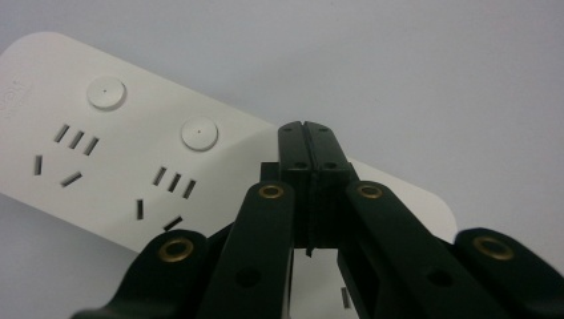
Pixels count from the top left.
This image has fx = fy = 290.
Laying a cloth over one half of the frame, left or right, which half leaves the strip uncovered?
Right.

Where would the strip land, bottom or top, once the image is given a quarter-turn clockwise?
Top.

